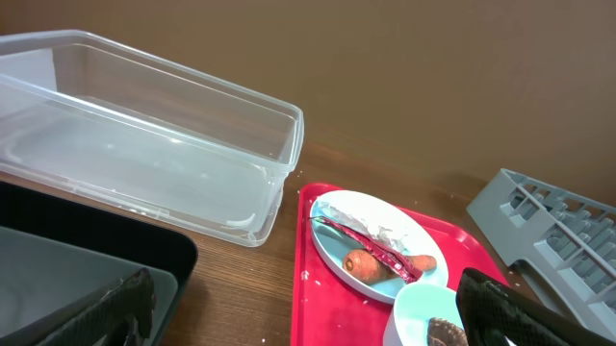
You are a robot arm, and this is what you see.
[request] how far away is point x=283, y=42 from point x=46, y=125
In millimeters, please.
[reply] approximately 359 millimeters
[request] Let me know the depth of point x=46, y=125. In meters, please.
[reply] approximately 0.345 meters
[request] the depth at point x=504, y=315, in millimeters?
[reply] approximately 73 millimeters
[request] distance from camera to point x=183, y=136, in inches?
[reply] approximately 10.7 inches
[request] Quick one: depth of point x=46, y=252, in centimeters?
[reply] approximately 24.4 centimeters
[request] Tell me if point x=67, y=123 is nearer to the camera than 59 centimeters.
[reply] yes
